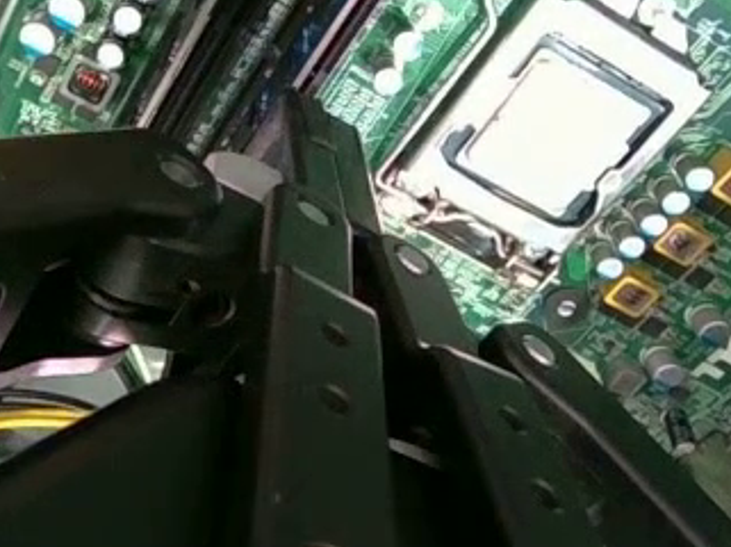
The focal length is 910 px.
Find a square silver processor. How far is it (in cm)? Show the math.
Position in the image: (570, 101)
Edges: (454, 242), (634, 21)
Apparent size = √((634 − 454)² + (242 − 21)²) = 285 px
True size ≈ 6.5 cm
Distance from the camera = focal length × true size / apparent size = 910 × 6.5 / 285 = 20.8 cm
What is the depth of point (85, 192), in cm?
10.6
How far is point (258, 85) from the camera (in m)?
0.201
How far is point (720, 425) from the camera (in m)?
0.252
